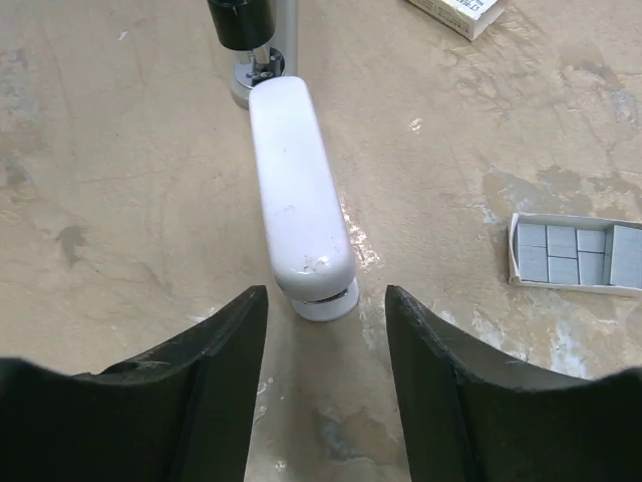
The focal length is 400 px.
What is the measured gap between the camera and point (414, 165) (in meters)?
0.195

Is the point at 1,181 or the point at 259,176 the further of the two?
the point at 1,181

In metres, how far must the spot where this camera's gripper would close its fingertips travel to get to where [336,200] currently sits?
0.036

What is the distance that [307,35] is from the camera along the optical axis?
227 millimetres

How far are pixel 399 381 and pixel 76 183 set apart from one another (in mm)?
195

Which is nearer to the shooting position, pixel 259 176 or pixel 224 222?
pixel 259 176

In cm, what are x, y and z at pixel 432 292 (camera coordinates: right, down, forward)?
(4.6, 2.0, 17.5)

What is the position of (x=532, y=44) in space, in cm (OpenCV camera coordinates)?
(11.0, -11.0, 21.1)

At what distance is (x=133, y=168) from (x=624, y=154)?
247 millimetres

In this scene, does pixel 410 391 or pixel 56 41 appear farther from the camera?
pixel 56 41

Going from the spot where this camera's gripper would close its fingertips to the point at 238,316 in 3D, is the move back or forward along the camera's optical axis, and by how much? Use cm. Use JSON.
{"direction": "back", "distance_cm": 4.1}

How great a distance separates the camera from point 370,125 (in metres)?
0.204

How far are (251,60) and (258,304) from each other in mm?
129

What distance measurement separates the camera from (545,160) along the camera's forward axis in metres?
0.190

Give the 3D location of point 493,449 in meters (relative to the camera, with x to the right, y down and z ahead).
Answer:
(0.025, 0.031, 0.059)

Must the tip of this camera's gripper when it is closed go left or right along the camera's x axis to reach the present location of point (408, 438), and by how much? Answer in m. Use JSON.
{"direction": "right", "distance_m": 0.024}

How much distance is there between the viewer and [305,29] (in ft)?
0.750

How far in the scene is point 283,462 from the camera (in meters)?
0.159

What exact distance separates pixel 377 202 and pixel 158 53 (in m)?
0.162

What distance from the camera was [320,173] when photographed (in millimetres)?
142

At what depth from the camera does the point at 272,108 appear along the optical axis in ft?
0.529

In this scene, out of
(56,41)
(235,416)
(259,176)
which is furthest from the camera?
(56,41)

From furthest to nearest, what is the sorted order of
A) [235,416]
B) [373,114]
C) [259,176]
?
[373,114], [259,176], [235,416]

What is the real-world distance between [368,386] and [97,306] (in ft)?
0.435

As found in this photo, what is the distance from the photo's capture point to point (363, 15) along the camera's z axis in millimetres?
228

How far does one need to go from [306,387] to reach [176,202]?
0.367 ft

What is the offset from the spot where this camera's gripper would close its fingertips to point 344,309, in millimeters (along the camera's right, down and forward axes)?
(8, 10, 25)
